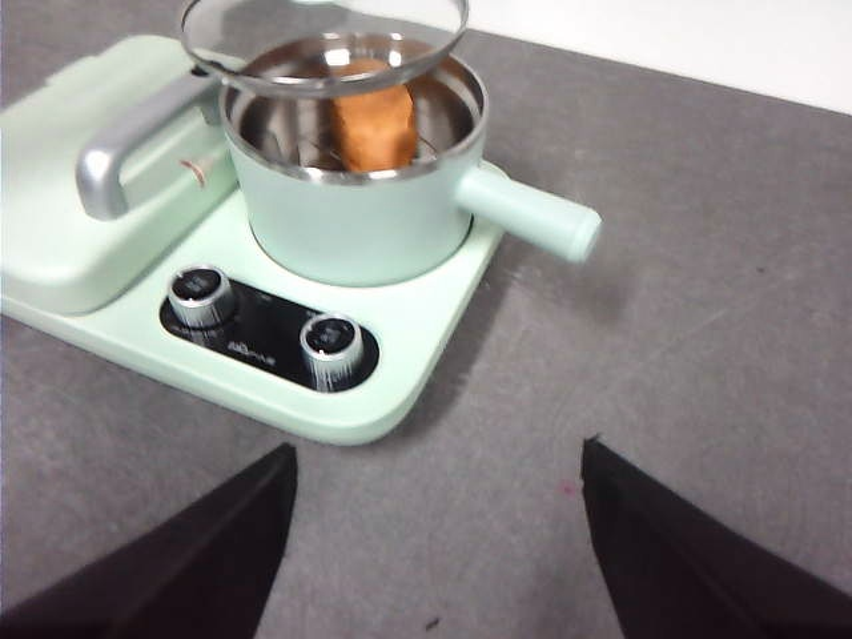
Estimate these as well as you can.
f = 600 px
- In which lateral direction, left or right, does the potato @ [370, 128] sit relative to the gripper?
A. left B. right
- A
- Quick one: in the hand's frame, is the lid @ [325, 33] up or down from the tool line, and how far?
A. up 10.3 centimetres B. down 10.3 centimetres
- A
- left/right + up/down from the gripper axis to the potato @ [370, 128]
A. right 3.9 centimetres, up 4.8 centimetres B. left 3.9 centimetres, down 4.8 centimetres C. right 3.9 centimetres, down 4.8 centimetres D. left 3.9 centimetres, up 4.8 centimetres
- D
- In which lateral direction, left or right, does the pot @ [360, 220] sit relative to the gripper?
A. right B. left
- B
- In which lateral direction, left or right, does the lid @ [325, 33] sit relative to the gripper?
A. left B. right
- A
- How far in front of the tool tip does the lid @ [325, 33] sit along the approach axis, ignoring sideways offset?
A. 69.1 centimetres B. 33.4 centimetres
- B
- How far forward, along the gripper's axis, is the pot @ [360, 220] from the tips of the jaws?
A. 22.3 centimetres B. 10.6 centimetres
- A
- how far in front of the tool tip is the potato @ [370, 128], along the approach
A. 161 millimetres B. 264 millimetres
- B
